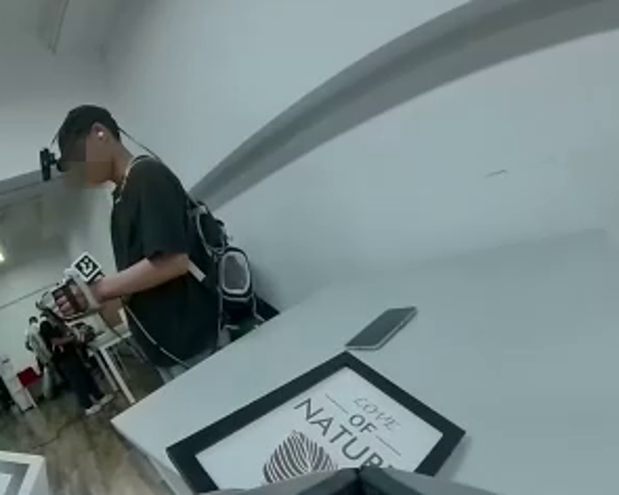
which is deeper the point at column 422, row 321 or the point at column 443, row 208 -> The point at column 443, row 208
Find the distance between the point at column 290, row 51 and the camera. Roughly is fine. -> Approx. 47 inches
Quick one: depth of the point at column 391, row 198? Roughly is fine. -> Approx. 48 inches
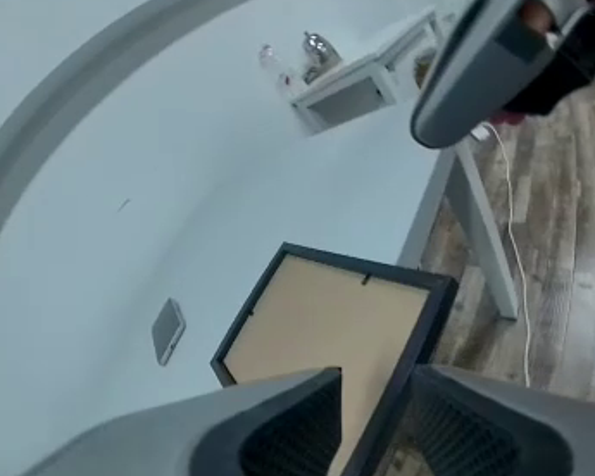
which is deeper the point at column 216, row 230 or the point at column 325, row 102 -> The point at column 325, row 102
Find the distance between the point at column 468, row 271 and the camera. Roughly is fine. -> Approx. 32 inches
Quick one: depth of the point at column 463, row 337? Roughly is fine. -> Approx. 27 inches
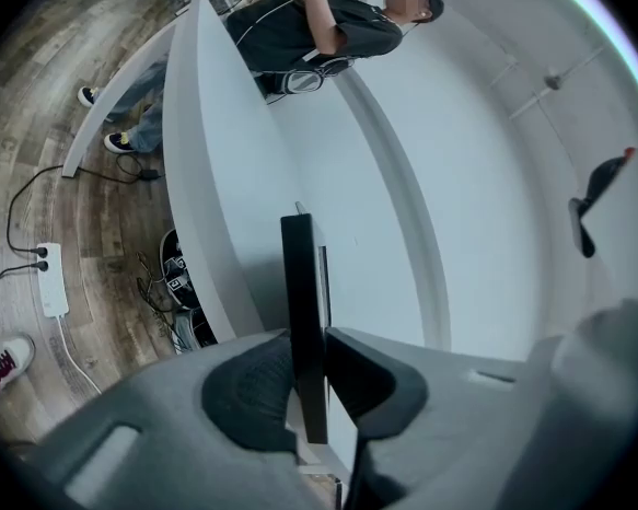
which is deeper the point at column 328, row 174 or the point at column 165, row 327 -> The point at column 328, row 174
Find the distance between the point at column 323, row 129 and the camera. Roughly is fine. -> Approx. 43 inches
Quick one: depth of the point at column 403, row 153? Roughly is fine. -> Approx. 37 inches
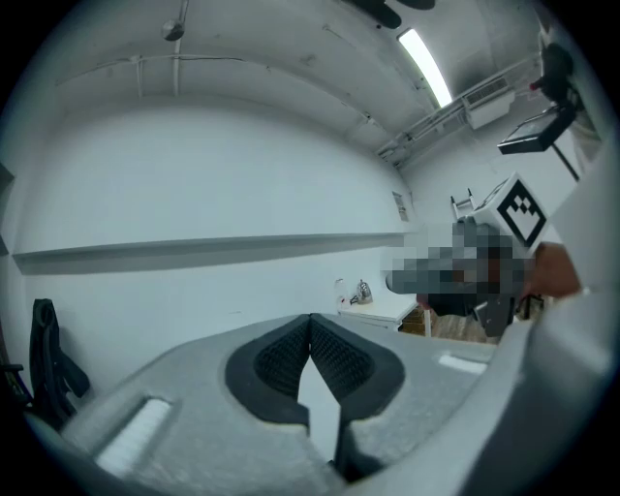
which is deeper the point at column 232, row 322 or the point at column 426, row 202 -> The point at column 426, row 202
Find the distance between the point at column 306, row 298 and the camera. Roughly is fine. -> Approx. 46 inches
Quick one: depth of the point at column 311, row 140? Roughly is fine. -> Approx. 58 inches
